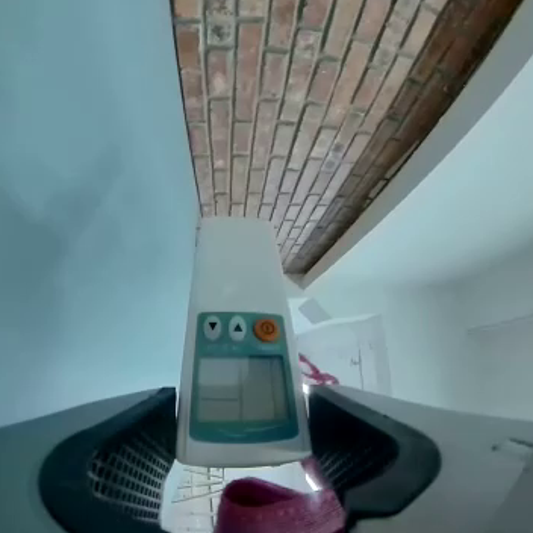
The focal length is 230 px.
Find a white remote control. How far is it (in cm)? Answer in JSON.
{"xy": [238, 349], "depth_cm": 9.3}
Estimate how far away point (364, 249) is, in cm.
96.3
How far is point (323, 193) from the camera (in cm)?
79.9
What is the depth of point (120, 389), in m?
0.214
